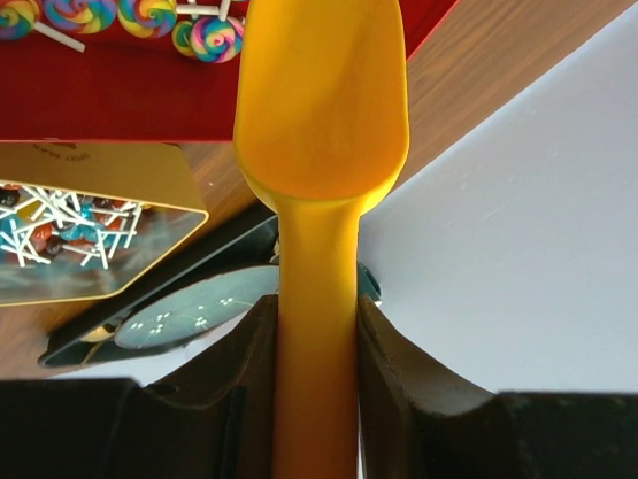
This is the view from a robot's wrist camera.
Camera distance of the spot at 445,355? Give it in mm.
525 mm
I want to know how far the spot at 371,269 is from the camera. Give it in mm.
589 mm
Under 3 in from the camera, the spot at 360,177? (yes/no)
no
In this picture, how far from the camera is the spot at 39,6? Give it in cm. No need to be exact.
17 cm
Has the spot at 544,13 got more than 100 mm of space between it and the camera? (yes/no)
yes
